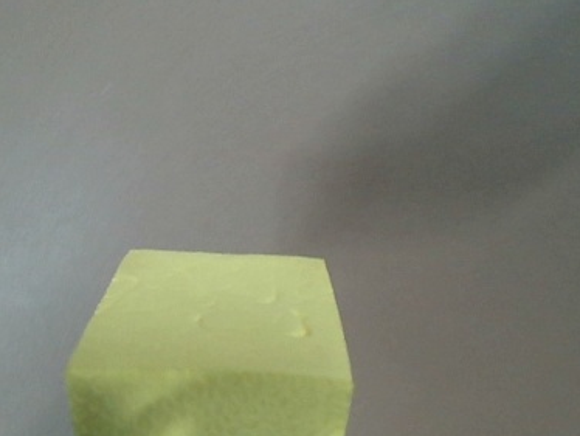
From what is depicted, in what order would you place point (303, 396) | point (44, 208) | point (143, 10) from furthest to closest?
1. point (44, 208)
2. point (143, 10)
3. point (303, 396)

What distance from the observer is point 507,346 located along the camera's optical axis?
32.4 centimetres

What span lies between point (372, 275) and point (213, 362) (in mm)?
199

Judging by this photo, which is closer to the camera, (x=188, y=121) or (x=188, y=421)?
(x=188, y=421)

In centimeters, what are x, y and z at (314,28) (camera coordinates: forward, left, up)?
(28.9, -1.1, 8.9)

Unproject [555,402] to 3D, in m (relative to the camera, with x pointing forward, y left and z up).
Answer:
(0.331, -0.145, -0.101)

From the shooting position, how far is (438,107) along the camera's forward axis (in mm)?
297

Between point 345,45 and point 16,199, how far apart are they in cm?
18.4

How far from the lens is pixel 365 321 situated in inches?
12.62

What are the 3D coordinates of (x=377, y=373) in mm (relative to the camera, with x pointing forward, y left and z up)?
(327, -47, -85)

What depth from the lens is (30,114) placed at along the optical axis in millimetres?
296

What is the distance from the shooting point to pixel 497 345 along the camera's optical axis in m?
0.324

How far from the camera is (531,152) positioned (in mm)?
302

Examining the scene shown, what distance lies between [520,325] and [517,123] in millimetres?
105

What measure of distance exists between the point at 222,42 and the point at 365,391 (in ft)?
0.649

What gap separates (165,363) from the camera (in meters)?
0.123

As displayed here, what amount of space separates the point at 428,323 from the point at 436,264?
33 millimetres

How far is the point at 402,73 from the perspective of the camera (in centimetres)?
29.4

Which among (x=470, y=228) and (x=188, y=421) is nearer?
(x=188, y=421)

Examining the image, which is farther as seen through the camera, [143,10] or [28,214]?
[28,214]

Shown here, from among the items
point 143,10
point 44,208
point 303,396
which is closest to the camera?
point 303,396

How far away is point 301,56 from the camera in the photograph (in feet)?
0.957

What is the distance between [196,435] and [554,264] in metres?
0.243
